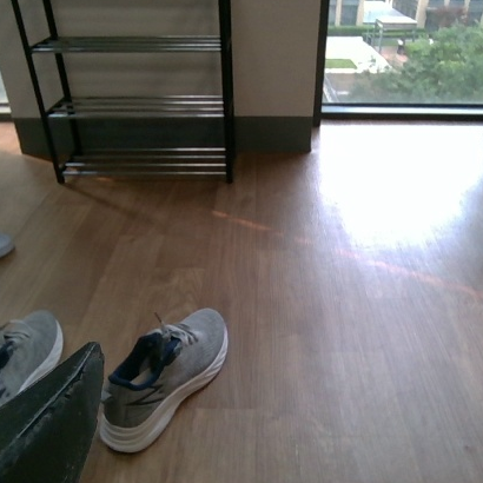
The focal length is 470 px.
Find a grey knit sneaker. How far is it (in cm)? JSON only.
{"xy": [172, 361], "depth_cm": 67.4}
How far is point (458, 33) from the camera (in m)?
1.794
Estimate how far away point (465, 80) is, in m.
1.887
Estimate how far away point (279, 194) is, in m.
1.280
